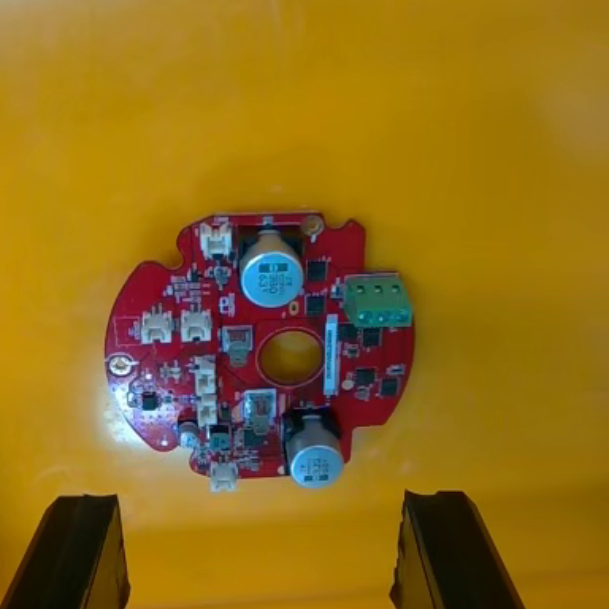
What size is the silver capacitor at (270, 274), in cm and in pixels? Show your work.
True size ≈ 1.7 cm
Edge pixels: (248, 249), (292, 299)
Size in pixels = sqrt((292 - 248)^2 + (299 - 249)^2) = 67 px
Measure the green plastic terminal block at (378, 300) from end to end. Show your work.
True size ≈ 1.7 cm
Edge pixels: (344, 300), (408, 300)
Size in pixels = 408 - 344 = 64 px
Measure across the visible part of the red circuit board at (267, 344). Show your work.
True size ≈ 9.1 cm
Edge pixels: (105, 349), (412, 341)
Size in pixels = sqrt((412 - 105)^2 + (349 - 341)^2) = 307 px
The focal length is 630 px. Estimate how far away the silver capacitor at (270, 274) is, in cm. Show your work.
Distance from the camera = focal length * true size / size in pixels = 630 * 1.7 / 67 = 16.0 cm
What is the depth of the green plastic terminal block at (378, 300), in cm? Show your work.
Distance from the camera = focal length * true size / size in pixels = 630 * 1.7 / 64 = 16.7 cm
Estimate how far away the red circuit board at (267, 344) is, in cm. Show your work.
Distance from the camera = focal length * true size / size in pixels = 630 * 9.1 / 307 = 18.7 cm
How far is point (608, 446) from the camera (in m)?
0.196
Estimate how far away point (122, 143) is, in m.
0.171
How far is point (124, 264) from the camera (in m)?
0.185
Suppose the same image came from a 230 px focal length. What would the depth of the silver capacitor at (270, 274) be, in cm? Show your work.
Distance from the camera = focal length * true size / size in pixels = 230 * 1.7 / 67 = 5.8 cm
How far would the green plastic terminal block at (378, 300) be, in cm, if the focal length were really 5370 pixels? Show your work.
Distance from the camera = focal length * true size / size in pixels = 5370 * 1.7 / 64 = 142.6 cm
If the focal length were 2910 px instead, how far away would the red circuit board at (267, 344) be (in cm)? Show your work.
Distance from the camera = focal length * true size / size in pixels = 2910 * 9.1 / 307 = 86.3 cm
